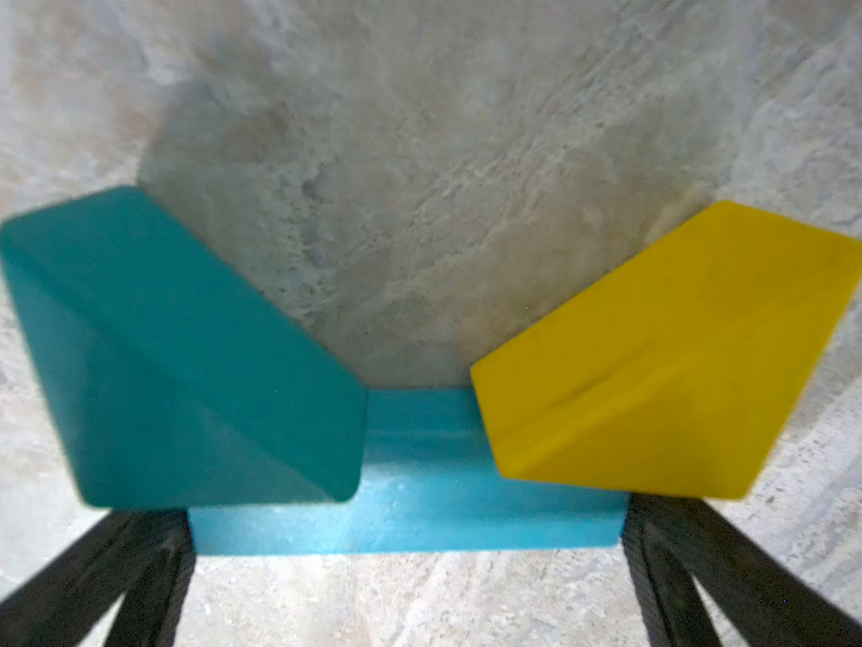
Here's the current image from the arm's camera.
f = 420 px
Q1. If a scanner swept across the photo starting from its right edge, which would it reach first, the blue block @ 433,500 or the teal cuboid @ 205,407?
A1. the blue block

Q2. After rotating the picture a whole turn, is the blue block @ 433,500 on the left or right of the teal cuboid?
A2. right

